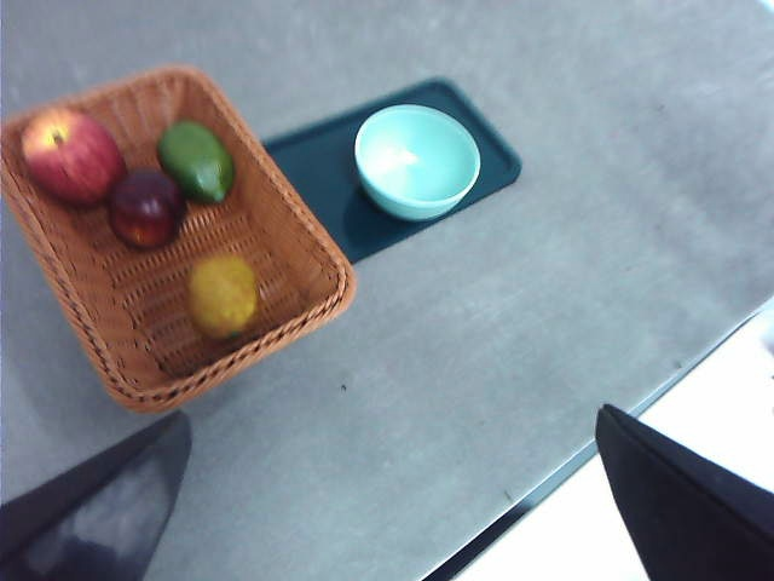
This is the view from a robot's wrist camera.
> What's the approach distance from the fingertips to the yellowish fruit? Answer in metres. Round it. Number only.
0.29
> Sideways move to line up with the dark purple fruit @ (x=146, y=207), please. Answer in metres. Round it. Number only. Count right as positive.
-0.20
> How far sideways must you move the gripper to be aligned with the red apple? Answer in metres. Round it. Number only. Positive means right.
-0.26
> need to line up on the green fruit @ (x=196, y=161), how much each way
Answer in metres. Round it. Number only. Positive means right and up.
-0.17, +0.01
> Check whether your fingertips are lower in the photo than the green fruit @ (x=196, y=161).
yes
